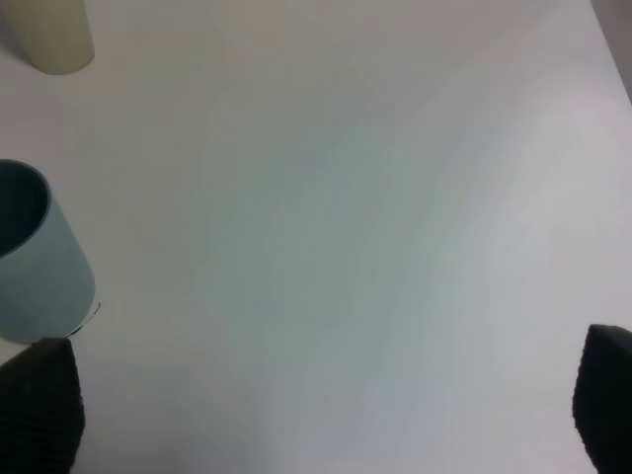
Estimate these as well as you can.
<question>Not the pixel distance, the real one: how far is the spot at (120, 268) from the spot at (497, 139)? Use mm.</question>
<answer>About 277 millimeters, straight-line.</answer>
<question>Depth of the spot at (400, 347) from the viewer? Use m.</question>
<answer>Depth: 0.332 meters.</answer>
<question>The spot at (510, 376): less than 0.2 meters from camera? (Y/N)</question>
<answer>N.</answer>
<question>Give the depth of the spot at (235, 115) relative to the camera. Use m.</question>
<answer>The spot at (235, 115) sits about 0.431 meters away.</answer>
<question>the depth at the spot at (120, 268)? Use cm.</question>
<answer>34.5 centimeters from the camera.</answer>
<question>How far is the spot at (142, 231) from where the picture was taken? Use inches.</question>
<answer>About 14.2 inches from the camera.</answer>
